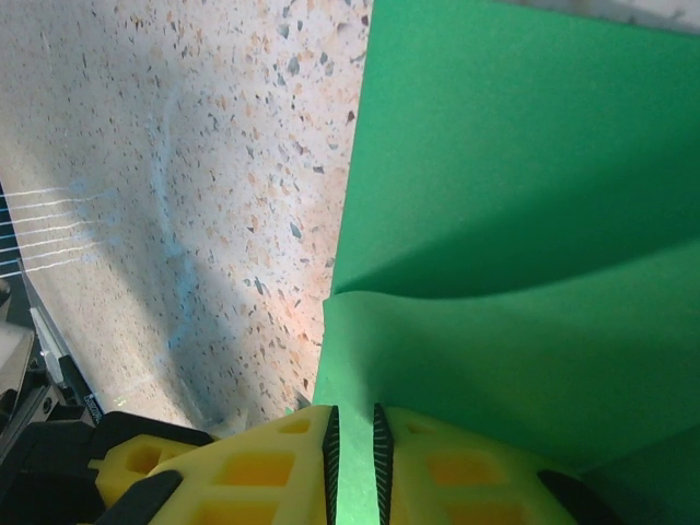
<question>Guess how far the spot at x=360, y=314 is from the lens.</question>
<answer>8.8 centimetres</answer>
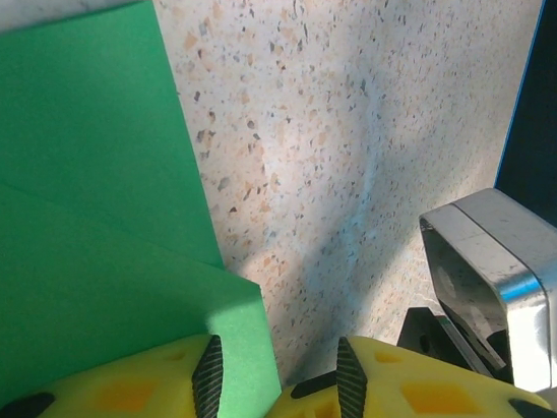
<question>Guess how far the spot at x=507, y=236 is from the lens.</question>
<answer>9.8 centimetres</answer>
